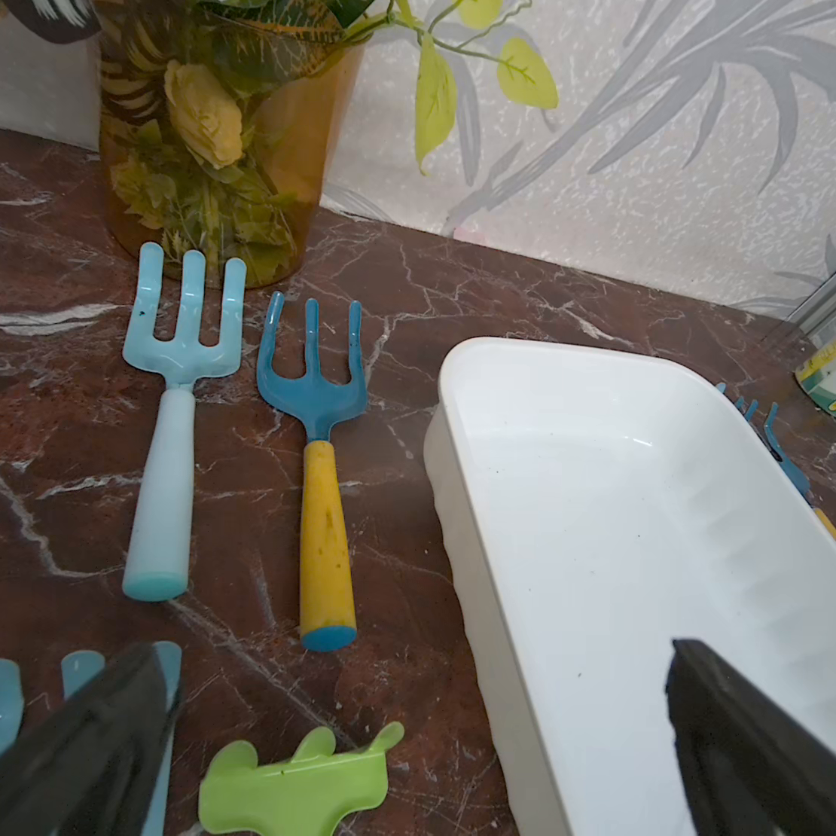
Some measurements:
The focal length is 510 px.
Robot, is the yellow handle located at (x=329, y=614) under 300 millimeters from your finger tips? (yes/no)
Yes.
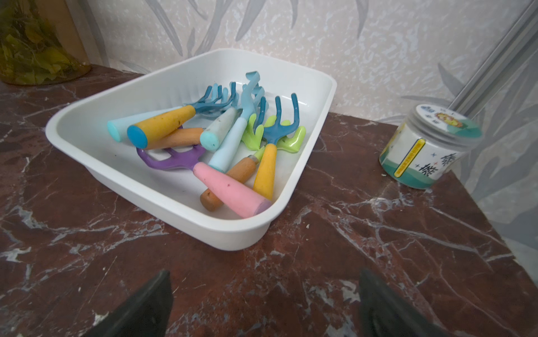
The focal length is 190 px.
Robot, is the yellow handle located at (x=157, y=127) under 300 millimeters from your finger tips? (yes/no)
Yes.
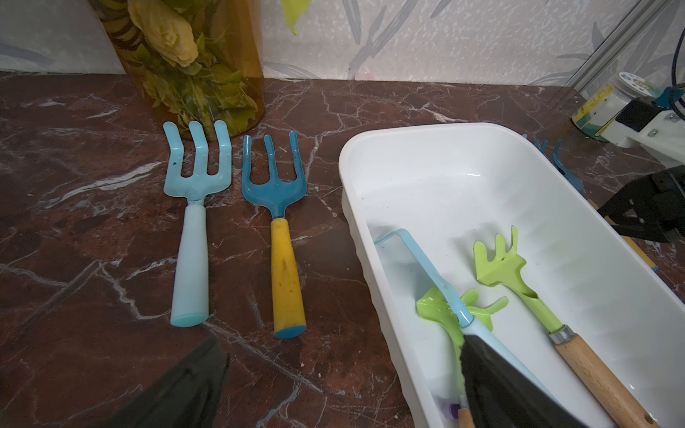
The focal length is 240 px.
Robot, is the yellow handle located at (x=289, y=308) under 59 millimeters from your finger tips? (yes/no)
No.
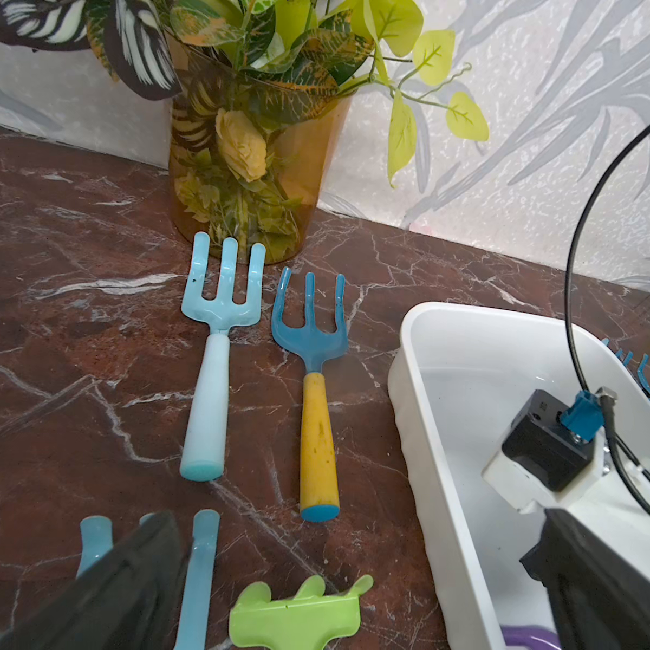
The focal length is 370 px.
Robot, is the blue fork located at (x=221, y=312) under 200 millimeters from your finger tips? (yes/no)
No.
